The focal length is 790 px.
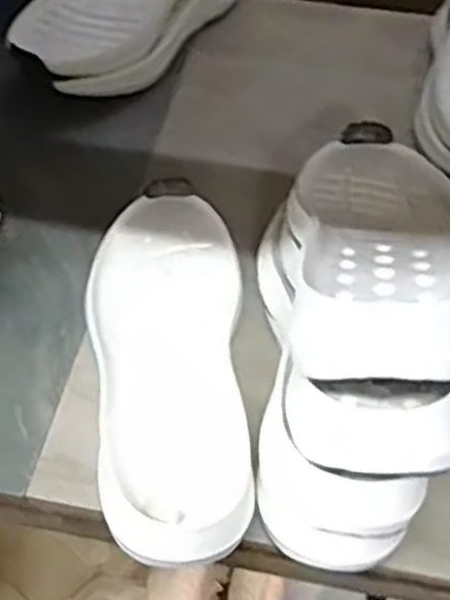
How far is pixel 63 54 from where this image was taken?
2.327 feet

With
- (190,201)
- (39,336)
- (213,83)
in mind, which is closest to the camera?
(39,336)

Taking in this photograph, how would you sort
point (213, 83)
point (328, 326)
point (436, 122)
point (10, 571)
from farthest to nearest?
point (10, 571) → point (213, 83) → point (436, 122) → point (328, 326)

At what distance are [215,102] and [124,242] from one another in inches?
9.00

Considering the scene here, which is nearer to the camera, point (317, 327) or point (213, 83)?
point (317, 327)

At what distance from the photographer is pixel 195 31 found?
0.812m

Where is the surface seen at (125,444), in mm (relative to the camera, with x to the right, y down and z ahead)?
(-59, 86, 461)

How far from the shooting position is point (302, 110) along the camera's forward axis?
0.760 meters

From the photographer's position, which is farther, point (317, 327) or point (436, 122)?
point (436, 122)

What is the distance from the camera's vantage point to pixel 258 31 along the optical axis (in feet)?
2.744

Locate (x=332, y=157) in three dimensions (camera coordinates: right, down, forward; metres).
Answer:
(0.075, -0.098, 0.577)

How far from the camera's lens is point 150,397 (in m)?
0.488

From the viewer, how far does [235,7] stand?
85.9 centimetres

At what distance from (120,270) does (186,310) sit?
0.062 meters

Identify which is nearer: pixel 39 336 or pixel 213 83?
pixel 39 336

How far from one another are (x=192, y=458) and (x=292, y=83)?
451mm

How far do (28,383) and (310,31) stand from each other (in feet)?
1.652

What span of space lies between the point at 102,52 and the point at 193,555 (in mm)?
477

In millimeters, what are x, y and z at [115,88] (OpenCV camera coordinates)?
(-100, -188, 729)

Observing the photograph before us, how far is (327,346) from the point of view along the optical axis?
35.9 centimetres

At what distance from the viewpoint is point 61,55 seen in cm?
70.9

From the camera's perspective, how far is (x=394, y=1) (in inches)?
33.78

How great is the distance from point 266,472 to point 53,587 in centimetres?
82.4
